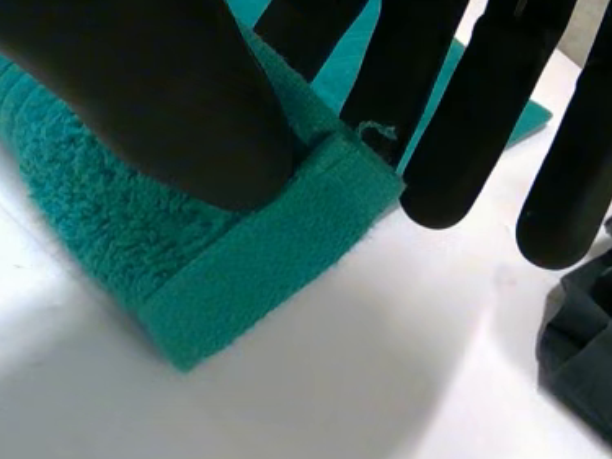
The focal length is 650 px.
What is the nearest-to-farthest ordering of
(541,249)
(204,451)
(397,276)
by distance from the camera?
(541,249) < (204,451) < (397,276)

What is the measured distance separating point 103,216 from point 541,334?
16.9cm

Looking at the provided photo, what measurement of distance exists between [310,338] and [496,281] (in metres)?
0.10

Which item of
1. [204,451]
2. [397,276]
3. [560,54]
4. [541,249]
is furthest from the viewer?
[560,54]

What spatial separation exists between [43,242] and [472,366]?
0.438 ft

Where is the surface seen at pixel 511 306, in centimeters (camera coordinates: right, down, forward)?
(7.9, 3.0, 24.2)

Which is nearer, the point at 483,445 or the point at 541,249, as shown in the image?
the point at 541,249

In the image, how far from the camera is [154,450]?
0.454ft

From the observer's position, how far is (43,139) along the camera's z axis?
0.15 meters

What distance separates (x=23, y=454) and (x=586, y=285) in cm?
22.5

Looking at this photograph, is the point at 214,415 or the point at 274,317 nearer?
the point at 214,415

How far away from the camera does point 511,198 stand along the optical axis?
308 mm

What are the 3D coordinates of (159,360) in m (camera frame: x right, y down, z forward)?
(-0.034, 0.031, 0.153)

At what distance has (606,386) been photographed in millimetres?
204

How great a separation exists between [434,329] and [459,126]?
0.327ft

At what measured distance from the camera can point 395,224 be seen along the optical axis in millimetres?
243

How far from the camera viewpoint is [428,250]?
0.24 meters

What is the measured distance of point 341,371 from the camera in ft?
0.58

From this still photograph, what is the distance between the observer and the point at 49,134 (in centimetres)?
14.9

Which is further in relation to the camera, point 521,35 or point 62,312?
point 62,312

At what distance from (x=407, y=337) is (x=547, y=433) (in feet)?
0.18

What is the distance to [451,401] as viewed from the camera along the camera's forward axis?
0.19 meters

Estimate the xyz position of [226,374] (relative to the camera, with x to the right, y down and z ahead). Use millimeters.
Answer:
(-19, 36, 159)
